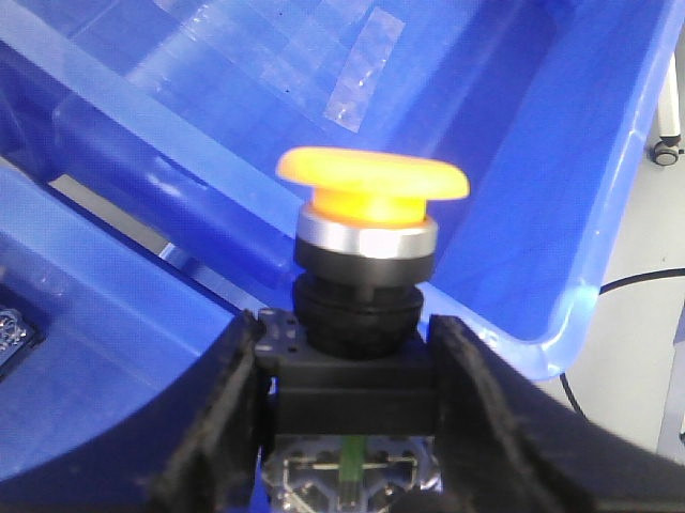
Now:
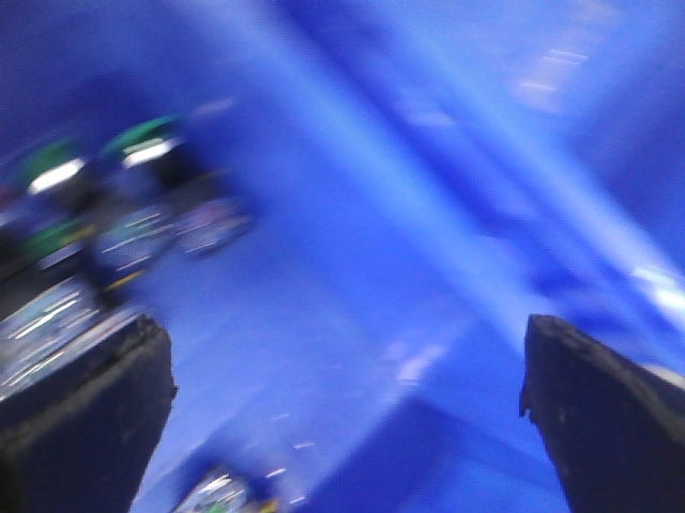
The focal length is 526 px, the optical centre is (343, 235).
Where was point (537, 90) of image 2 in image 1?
[334, 108]
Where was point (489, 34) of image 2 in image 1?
[275, 64]
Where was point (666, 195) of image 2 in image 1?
[475, 179]
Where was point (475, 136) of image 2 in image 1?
[205, 191]
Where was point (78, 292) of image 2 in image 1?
out of view
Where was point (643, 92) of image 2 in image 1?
[434, 89]
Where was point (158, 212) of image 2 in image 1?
out of view
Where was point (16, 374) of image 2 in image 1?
out of view
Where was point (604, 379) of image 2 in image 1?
on the gripper
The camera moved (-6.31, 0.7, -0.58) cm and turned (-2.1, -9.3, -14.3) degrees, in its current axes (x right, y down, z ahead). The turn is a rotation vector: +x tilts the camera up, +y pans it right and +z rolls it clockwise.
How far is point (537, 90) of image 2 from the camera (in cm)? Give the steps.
Same point in image 1: (334, 108)
Lens distortion: small
Corrected for the turn = (334, 108) rotated by (2.1, 9.3, 14.3) degrees = (454, 98)
Parallax in x = 454 - 537 = -83 px
Pixels from centre = 454 - 343 = 111 px
Depth = (focal length * move right - pixels from centre * move ahead) / parallax = (526 * (-6.31) - 111 * (-0.58)) / (-83) = (-3319.06 - (-64.38)) / (-83) = -3254.68 / (-83) = 39.2 cm
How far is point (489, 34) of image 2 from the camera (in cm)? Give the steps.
Same point in image 1: (275, 64)
Lens distortion: small
Corrected for the turn = (275, 64) rotated by (2.1, 9.3, 14.3) degrees = (407, 42)
Parallax in x = 407 - 489 = -82 px
Pixels from centre = 407 - 343 = 64 px
Depth = (focal length * move right - pixels from centre * move ahead) / parallax = (526 * (-6.31) - 64 * (-0.58)) / (-82) = (-3319.06 - (-37.12)) / (-82) = -3281.94 / (-82) = 40.0 cm
